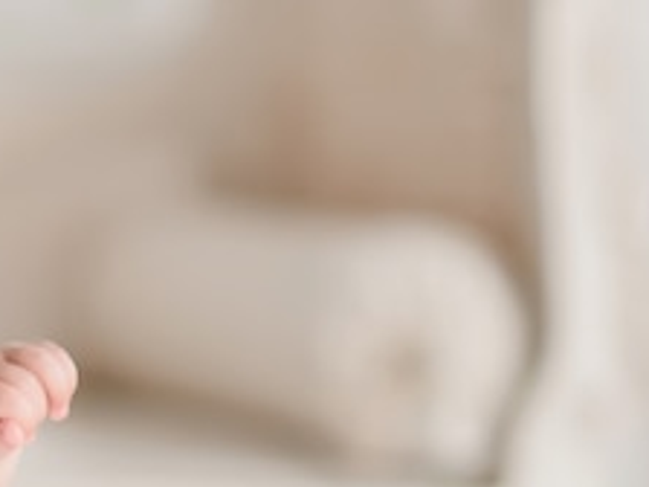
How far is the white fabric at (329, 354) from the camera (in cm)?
362.6
